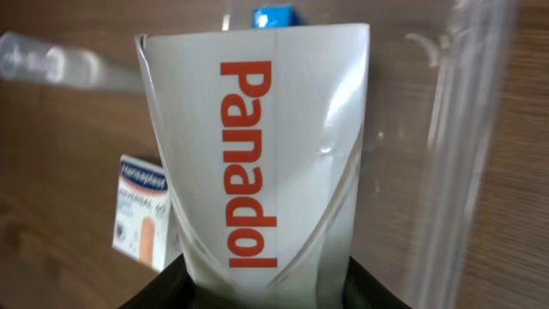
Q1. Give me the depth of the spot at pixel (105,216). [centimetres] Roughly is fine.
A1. 37 centimetres.

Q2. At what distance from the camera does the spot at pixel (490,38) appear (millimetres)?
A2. 185 millimetres.

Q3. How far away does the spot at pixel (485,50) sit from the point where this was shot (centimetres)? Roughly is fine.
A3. 19 centimetres.

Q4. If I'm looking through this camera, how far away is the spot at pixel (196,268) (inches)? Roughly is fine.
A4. 3 inches.

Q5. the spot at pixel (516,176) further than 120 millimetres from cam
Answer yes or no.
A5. Yes.

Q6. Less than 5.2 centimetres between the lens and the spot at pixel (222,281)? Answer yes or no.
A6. No.

